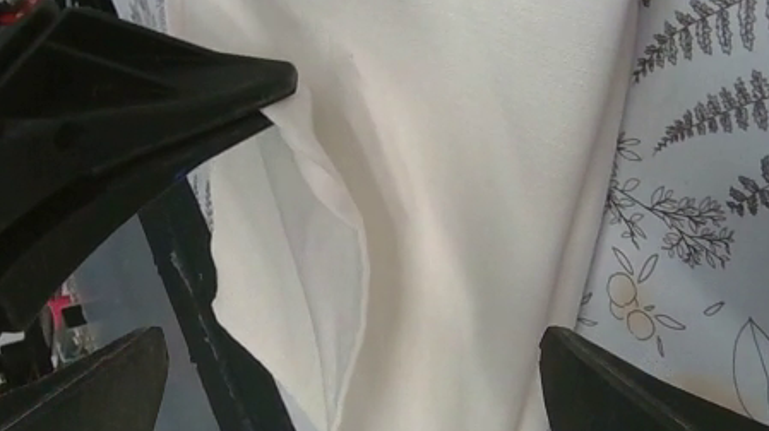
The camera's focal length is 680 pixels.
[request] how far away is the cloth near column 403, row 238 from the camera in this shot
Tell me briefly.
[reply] It's roughly 248 millimetres from the lens.
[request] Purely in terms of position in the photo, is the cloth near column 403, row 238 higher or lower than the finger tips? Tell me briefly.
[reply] In the photo, the cloth near column 403, row 238 appears higher than the finger tips.
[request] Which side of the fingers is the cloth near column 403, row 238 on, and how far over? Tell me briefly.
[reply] I'd say 18 millimetres to the right.
